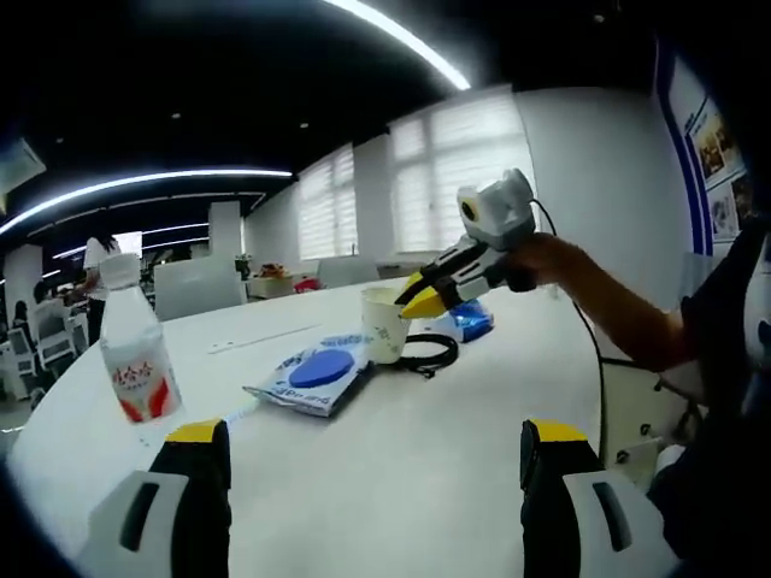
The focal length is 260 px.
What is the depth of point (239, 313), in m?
0.772
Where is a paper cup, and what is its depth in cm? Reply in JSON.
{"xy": [387, 330], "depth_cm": 30.7}
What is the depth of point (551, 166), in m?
1.652
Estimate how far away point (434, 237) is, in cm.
269.4
